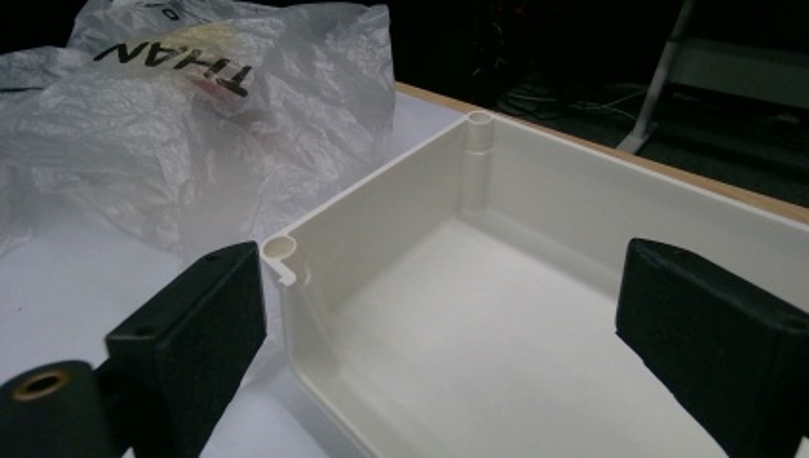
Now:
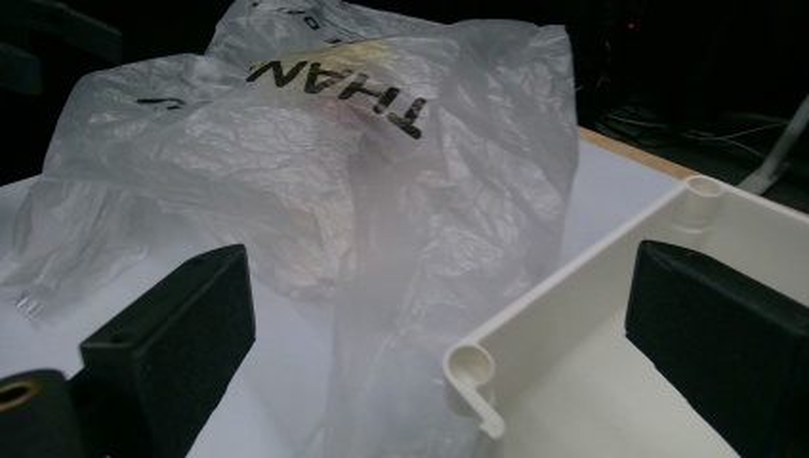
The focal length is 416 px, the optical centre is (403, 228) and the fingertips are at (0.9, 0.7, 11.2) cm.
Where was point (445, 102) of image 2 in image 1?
[271, 68]
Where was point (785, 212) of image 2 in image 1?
[545, 135]
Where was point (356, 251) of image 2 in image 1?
[194, 182]
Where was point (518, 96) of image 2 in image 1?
[340, 62]
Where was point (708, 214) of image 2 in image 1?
[486, 139]
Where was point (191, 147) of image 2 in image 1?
[47, 117]
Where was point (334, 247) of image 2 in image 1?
[174, 179]
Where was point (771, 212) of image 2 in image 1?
[532, 135]
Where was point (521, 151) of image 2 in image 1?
[338, 103]
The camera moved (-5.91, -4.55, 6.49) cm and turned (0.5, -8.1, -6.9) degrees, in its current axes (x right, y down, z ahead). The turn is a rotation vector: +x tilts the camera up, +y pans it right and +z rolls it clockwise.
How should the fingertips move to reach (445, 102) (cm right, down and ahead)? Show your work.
In image 1: (271, 68)
Lens distortion: small
With the camera's turn undone = (271, 68) rotated by (-0.5, 8.1, 6.9) degrees = (353, 66)
Disparity in x = 353 − 445 = -92 px
Pixels from centre = 353 − 403 = -50 px
Depth = (focal length × move right − pixels from centre × move ahead) / disparity = (416 × (-5.91) − (-50) × 6.49) / (-92) = (-2458.56 − (-324.5)) / (-92) = -2134.06 / (-92) = 23.2 cm
Right of the camera = (x − centre x) × depth / focal length = (445 − 403) × 23.2 / 416 = 2.3 cm
Down from the camera = (y − centre y) × depth / focal length = (102 − 228) × 23.2 / 416 = -7.0 cm
From the fingertips = (right, down, depth) − fingertips = (2.3, -7.0, 23.2) − (0.9, 0.7, 11.2) = (1.4, -7.7, 12.0) cm
If I closed now, would that point be between the fingertips? no
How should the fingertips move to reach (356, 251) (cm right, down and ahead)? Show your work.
In image 1: (194, 182)
Lens distortion: small
With the camera's turn undone = (194, 182) rotated by (-0.5, 8.1, 6.9) degrees = (270, 168)
Disparity in x = 270 − 356 = -86 px
Pixels from centre = 270 − 403 = -133 px
Depth = (focal length × move right − pixels from centre × move ahead) / disparity = (416 × (-5.91) − (-133) × 6.49) / (-86) = (-2458.56 − (-863.17)) / (-86) = -1595.39 / (-86) = 18.6 cm
Right of the camera = (x − centre x) × depth / focal length = (356 − 403) × 18.6 / 416 = -2.1 cm
Down from the camera = (y − centre y) × depth / focal length = (251 − 228) × 18.6 / 416 = 1.0 cm
From the fingertips = (right, down, depth) − fingertips = (-2.1, 1.0, 18.6) − (0.9, 0.7, 11.2) = (-3.0, 0.3, 7.4) cm
If I closed now, would that point be between the fingertips? no
